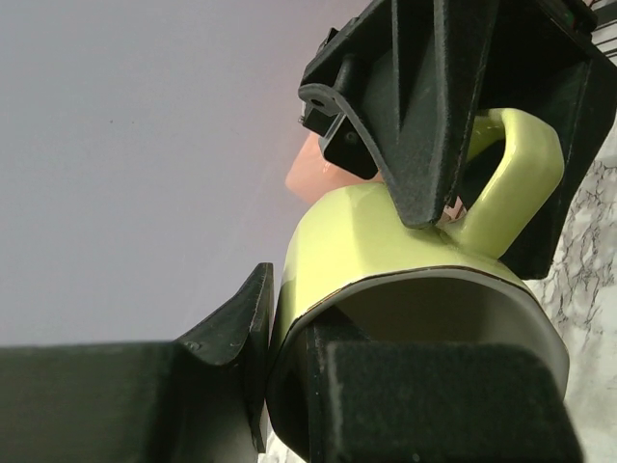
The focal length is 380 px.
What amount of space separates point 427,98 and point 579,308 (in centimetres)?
32.2

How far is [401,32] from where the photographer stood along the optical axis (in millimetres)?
118

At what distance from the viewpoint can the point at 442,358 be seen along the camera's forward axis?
0.037 meters

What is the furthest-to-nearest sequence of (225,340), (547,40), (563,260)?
(563,260), (547,40), (225,340)

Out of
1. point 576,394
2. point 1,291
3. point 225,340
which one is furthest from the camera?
point 1,291

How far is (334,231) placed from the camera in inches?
4.76

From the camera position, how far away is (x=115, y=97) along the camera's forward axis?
1.928 ft

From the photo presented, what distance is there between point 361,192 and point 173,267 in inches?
22.18

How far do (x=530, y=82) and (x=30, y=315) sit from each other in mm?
705

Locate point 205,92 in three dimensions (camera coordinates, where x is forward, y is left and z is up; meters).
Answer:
(0.628, 0.176, 0.241)

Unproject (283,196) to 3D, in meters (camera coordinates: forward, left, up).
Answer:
(0.688, 0.049, 0.072)

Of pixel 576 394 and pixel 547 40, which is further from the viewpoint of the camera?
pixel 576 394

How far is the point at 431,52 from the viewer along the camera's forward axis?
0.118 metres

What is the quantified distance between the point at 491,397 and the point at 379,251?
6.5 centimetres

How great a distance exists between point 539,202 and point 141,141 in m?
0.626

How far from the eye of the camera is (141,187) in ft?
2.011

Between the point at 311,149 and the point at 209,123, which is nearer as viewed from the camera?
the point at 311,149

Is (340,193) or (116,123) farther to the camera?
(116,123)

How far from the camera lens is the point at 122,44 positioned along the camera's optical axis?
0.583 metres

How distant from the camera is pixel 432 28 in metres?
0.123

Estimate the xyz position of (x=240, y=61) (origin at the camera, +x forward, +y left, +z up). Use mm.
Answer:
(640, 120, 298)

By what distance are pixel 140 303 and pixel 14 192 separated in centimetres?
24.8

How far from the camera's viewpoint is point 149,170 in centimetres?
61.4
